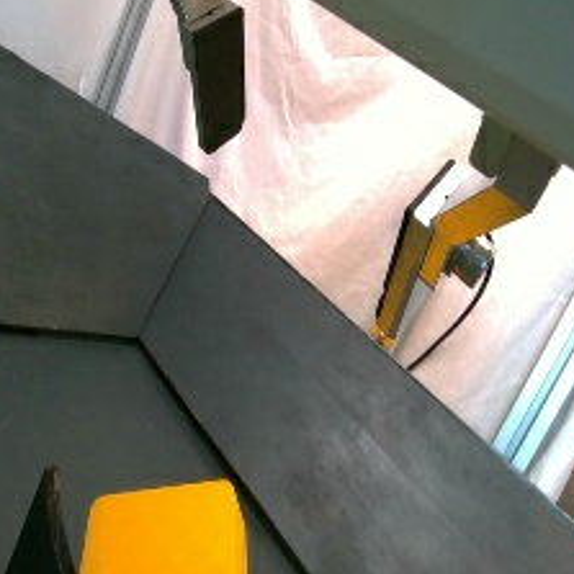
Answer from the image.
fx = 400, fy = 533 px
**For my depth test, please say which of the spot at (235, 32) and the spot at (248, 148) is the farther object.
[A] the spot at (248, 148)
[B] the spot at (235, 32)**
[A] the spot at (248, 148)

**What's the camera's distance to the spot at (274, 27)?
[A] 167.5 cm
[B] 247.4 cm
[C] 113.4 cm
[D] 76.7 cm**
[D] 76.7 cm

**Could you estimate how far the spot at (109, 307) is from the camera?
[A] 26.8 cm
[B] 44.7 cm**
[B] 44.7 cm

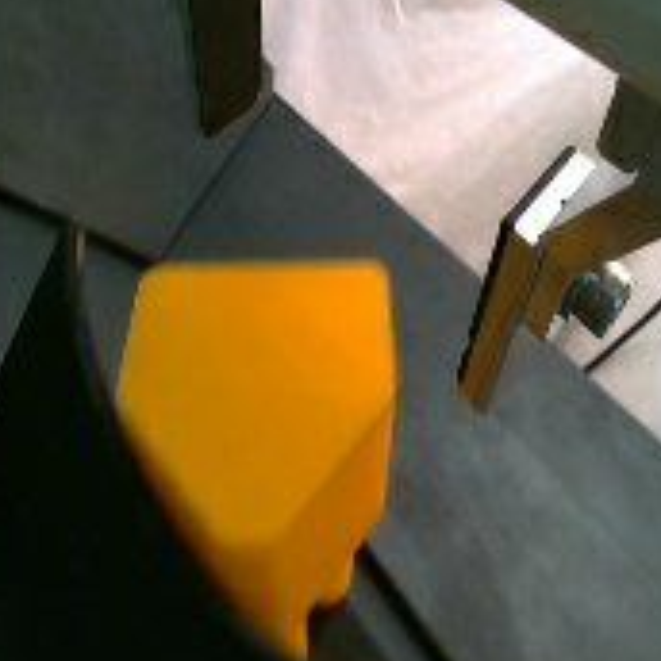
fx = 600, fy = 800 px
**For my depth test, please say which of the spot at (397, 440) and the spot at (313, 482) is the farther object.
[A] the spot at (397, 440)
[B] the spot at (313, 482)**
[A] the spot at (397, 440)

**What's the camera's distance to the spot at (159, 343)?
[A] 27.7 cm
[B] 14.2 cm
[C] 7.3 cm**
[B] 14.2 cm

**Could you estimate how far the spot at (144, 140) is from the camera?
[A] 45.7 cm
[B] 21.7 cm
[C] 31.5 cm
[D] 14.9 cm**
[A] 45.7 cm

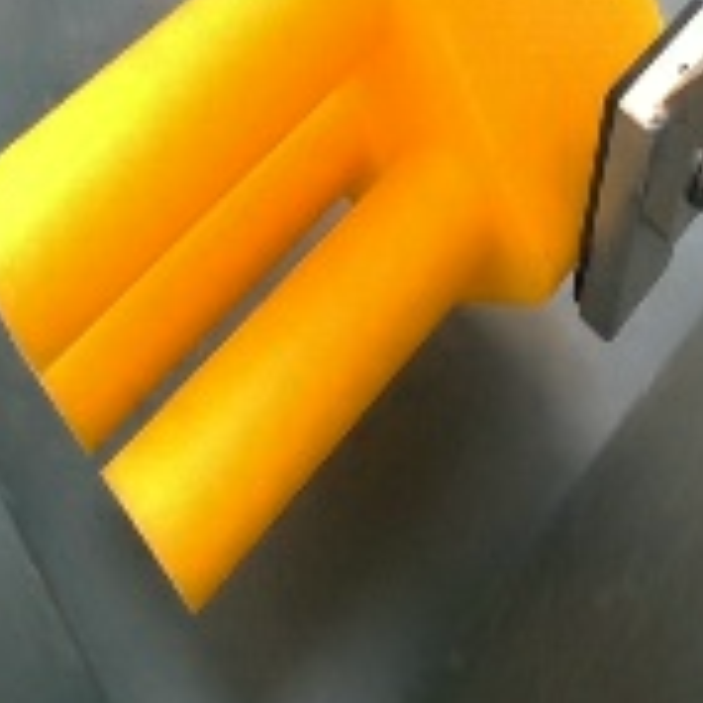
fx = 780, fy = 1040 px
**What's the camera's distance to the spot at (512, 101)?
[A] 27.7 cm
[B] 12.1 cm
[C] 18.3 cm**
[B] 12.1 cm

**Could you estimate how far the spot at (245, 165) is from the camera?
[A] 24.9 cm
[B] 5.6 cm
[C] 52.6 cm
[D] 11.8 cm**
[D] 11.8 cm

